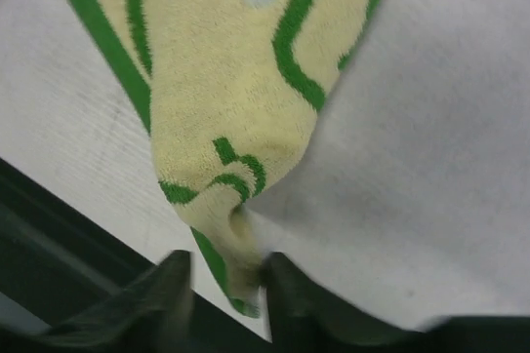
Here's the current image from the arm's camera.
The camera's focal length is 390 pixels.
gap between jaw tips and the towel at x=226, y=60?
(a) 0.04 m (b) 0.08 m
(b) 0.08 m

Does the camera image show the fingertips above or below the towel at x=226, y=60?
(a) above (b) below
(b) below

